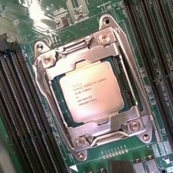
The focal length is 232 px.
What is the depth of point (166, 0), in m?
0.162
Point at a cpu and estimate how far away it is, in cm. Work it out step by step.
Pixel: (89, 91)
Edge pixels: (66, 102), (118, 82)
Size in the image = sqrt((118 - 66)^2 + (102 - 82)^2) = 56 px
Actual size: about 4.3 cm
Distance from the camera = focal length * actual size / size in the image = 232 * 4.3 / 56 = 17.8 cm
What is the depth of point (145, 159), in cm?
18.7
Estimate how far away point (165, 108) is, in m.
0.175
